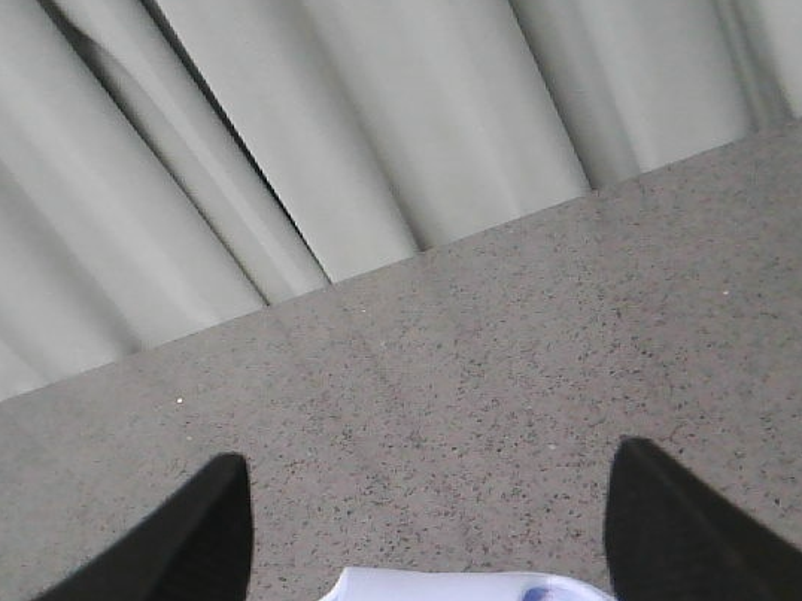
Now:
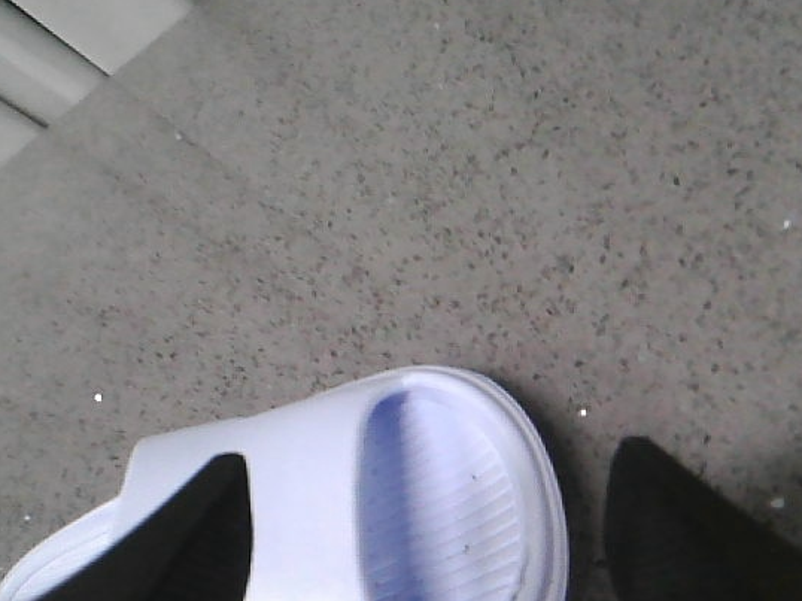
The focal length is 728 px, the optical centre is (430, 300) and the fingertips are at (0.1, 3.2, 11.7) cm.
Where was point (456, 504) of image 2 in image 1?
out of view
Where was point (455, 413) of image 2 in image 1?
out of view
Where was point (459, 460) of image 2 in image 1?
out of view
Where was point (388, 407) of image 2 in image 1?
[530, 599]
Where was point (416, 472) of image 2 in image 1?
out of view
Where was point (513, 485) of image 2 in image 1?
out of view
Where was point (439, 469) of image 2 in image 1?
out of view
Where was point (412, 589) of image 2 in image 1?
out of view
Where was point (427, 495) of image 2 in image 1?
out of view
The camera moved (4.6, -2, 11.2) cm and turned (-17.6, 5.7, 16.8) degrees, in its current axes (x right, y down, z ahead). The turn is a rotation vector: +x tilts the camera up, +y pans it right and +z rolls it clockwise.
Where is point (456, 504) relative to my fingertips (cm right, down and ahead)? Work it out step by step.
In image 1: out of view, so can't triangulate
Estimated depth ≈ 20.5 cm
Right of the camera = (x - centre x) × depth / focal length = (456 - 430) × 20.5 / 728 = 0.7 cm
Down from the camera = (y - centre y) × depth / focal length = (504 - 300) × 20.5 / 728 = 5.7 cm
Offset = (right, down, depth) - fingertips = (0.7, 5.7, 20.5) - (0.1, 3.2, 11.7) = (0.6, 2.5, 8.8) cm
Between the fingers? no
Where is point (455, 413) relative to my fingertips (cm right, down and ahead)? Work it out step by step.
In image 1: out of view, so can't triangulate
Estimated depth ≈ 21.4 cm
Right of the camera = (x - centre x) × depth / focal length = (455 - 430) × 21.4 / 728 = 0.7 cm
Down from the camera = (y - centre y) × depth / focal length = (413 - 300) × 21.4 / 728 = 3.3 cm
Offset = (right, down, depth) - fingertips = (0.7, 3.3, 21.4) - (0.1, 3.2, 11.7) = (0.6, 0.1, 9.7) cm
Between the fingers? no
